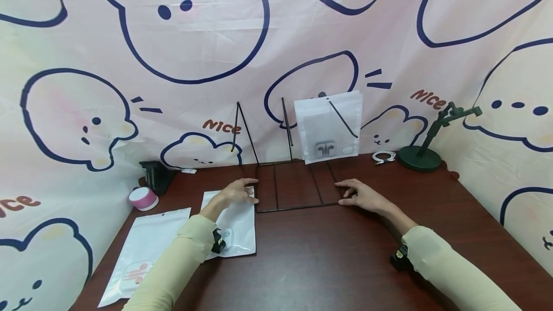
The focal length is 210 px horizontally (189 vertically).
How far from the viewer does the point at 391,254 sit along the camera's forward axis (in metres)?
0.466

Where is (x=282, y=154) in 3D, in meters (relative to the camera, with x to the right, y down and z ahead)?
(0.004, -0.006, 0.719)

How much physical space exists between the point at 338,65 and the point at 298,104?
0.147m

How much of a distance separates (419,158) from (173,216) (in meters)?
0.796

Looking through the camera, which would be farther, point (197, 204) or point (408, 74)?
point (197, 204)

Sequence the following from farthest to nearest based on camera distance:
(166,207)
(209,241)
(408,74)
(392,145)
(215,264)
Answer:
(392,145), (166,207), (408,74), (215,264), (209,241)

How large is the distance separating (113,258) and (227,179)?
35.5 cm

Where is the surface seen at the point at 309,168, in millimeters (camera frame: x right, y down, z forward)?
(98, 48, 718)

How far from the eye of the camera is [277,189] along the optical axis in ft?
2.134

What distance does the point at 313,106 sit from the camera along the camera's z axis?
521 millimetres

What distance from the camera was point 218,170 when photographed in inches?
29.40

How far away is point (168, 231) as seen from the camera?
551 millimetres

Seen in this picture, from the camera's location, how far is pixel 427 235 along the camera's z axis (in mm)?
394

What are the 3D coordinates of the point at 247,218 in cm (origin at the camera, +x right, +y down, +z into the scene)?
(-9.5, 19.1, 56.7)

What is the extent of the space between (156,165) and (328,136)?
54.2 cm

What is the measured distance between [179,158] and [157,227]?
0.233 meters

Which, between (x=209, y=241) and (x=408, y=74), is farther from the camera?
(x=408, y=74)

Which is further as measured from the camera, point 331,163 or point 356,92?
point 331,163

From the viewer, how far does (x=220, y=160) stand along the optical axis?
0.693 m

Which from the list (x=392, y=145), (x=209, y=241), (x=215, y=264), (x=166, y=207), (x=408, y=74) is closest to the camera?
(x=209, y=241)

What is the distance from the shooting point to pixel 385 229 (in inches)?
20.24

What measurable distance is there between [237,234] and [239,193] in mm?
116

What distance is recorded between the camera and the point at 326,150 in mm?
618
